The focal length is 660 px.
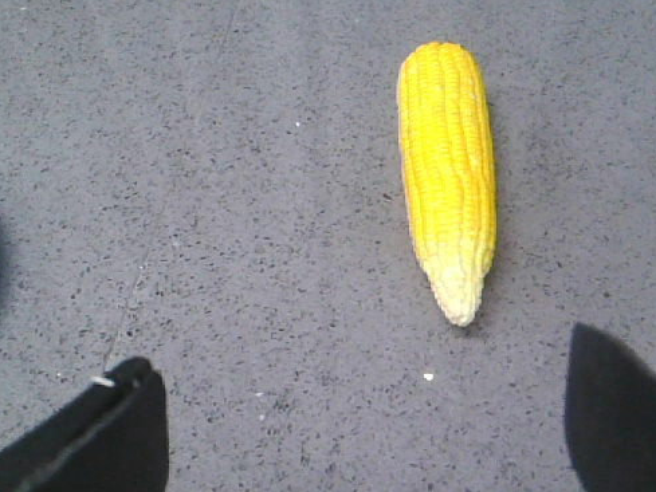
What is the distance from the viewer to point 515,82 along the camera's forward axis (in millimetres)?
430

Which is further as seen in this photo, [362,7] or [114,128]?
[362,7]

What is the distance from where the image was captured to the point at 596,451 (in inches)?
4.14

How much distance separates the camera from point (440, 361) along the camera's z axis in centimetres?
30.8

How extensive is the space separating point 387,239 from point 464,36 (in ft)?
0.635

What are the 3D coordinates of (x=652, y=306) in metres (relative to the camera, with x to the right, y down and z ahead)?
(0.160, 0.030, 0.323)

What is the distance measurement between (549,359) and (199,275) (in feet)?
0.578

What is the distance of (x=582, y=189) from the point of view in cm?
37.1

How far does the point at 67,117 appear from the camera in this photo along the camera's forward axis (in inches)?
16.36

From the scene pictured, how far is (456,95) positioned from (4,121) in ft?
0.901

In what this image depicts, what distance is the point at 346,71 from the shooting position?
440 millimetres

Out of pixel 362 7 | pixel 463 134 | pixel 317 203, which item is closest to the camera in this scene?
pixel 463 134

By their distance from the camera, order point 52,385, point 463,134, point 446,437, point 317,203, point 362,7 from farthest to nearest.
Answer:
point 362,7, point 317,203, point 463,134, point 52,385, point 446,437

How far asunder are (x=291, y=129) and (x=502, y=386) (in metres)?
0.200

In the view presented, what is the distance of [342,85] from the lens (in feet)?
1.416

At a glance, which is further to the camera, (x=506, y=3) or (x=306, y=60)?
(x=506, y=3)

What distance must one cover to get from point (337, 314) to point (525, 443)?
0.103m

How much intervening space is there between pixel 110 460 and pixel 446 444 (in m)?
0.212

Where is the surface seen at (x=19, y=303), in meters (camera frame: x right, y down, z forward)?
(-0.150, 0.028, 0.333)

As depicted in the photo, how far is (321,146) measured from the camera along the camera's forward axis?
397 mm

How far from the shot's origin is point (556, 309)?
32.3 cm

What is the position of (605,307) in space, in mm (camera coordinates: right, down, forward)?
(137, 30, 323)

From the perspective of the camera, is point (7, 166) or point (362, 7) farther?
point (362, 7)
